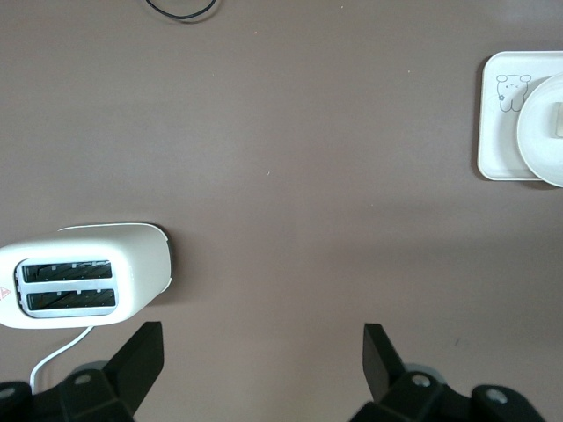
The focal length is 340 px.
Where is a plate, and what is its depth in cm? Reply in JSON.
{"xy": [540, 145], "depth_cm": 60.6}
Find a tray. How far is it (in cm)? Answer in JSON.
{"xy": [513, 74], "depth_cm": 59.3}
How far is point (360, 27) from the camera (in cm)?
58.9
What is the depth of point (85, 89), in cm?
60.3
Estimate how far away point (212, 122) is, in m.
0.61
